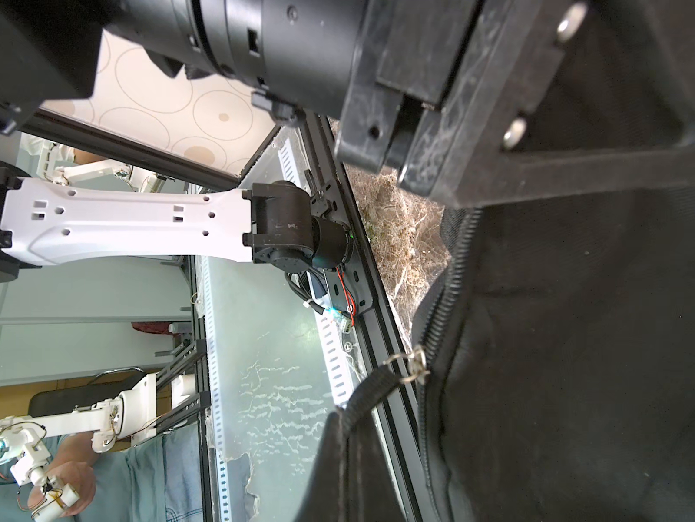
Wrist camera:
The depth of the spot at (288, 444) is 46 cm.
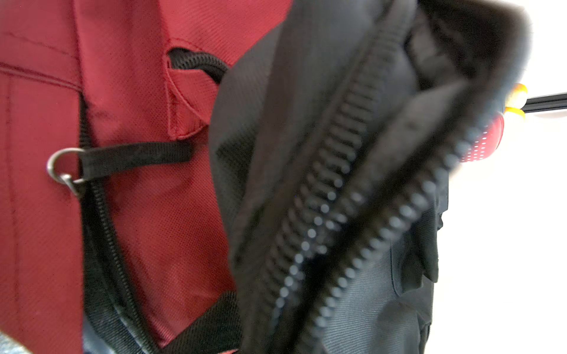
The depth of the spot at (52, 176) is 7 cm.
